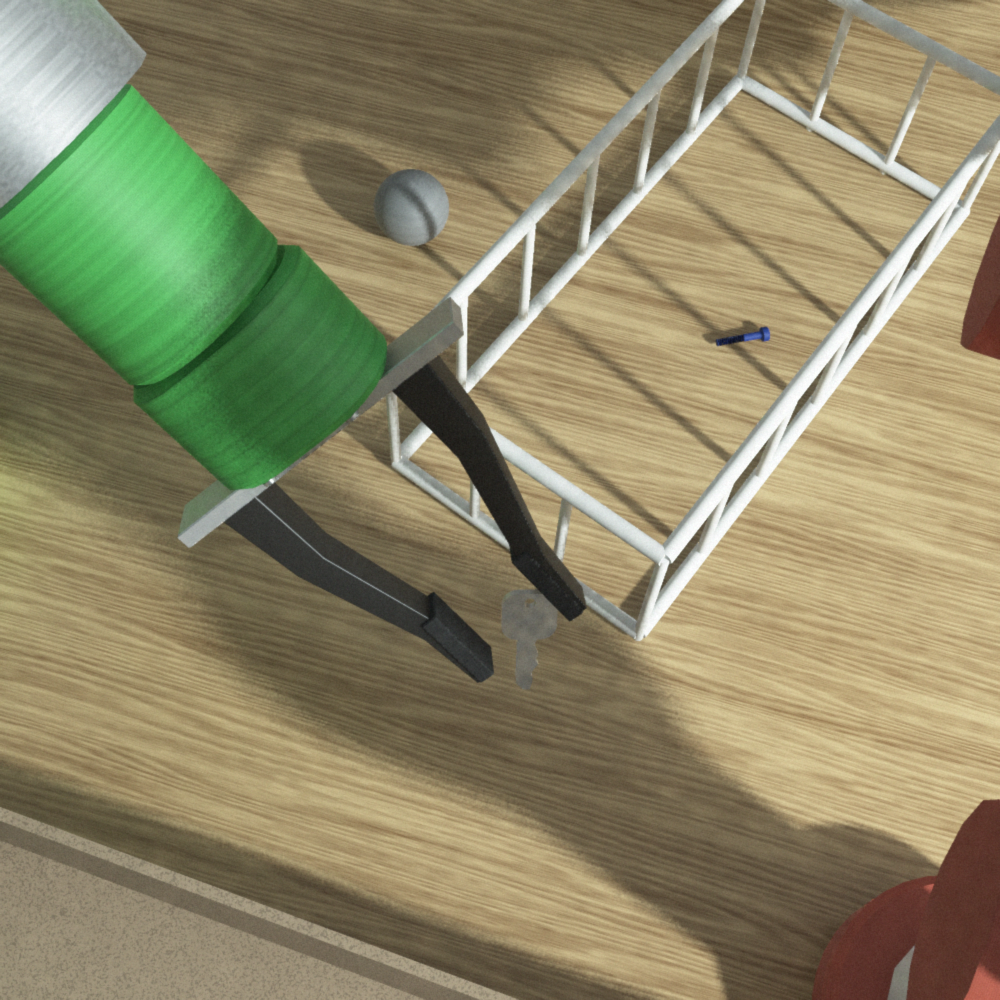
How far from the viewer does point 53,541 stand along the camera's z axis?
68.3 cm

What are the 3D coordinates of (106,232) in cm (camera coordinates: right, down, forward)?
(-10.7, -7.3, 38.6)

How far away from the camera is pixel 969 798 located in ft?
2.105

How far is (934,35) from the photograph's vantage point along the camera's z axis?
0.839 meters

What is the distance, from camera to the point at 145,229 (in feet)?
1.279

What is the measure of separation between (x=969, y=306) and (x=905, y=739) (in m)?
0.222

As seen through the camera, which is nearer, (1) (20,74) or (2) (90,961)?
(1) (20,74)

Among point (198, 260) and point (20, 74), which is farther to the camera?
point (198, 260)

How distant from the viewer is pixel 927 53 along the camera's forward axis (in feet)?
2.326

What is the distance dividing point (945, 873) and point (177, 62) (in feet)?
1.976

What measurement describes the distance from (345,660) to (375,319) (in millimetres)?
188

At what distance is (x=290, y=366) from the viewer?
0.416 metres

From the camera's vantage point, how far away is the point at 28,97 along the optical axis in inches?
14.27

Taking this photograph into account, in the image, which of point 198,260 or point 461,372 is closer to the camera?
point 198,260

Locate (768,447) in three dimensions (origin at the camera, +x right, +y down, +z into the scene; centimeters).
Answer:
(12.7, -2.5, 67.2)

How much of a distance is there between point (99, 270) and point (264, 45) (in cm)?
47.5

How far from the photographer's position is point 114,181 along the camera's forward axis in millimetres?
384
